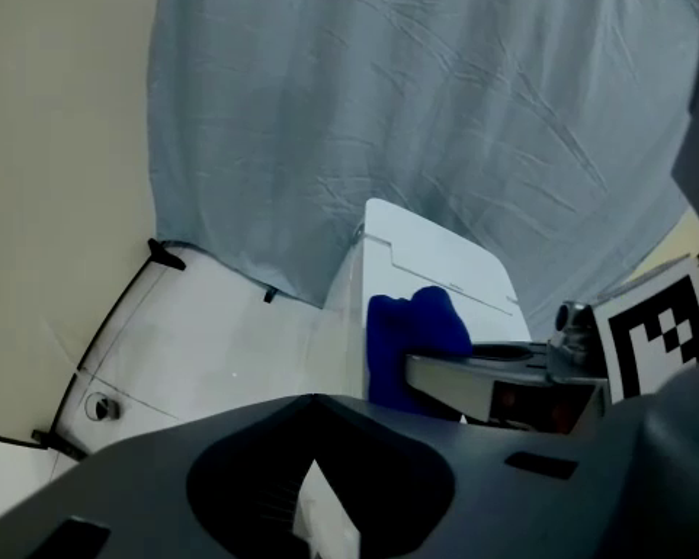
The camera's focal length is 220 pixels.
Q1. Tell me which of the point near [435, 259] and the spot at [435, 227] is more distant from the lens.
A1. The spot at [435, 227]

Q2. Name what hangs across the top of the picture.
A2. a curtain or sheet of fabric

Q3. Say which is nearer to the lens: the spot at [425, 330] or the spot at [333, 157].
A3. The spot at [425, 330]

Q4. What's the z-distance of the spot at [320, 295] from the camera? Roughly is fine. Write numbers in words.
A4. Seven hundred ninety-nine millimetres

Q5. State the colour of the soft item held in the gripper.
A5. dark blue

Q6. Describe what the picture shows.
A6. A gripper holds a dark blue, soft-looking item in front of a white boxy object, with a grey-blue curtain hanging behind and a white tiled floor to the left.

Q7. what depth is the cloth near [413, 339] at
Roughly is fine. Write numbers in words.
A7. One hundred sixty millimetres

